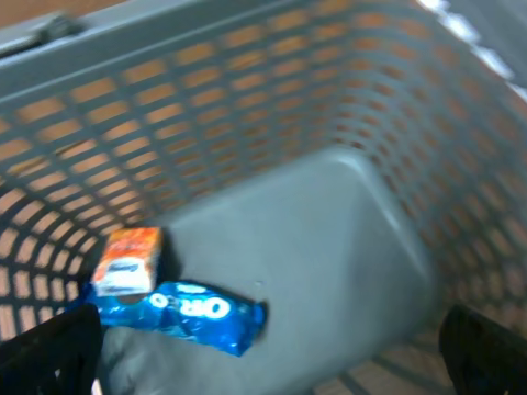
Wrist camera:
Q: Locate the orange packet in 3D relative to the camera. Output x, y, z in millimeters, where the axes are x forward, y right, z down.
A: (346, -139, 69)
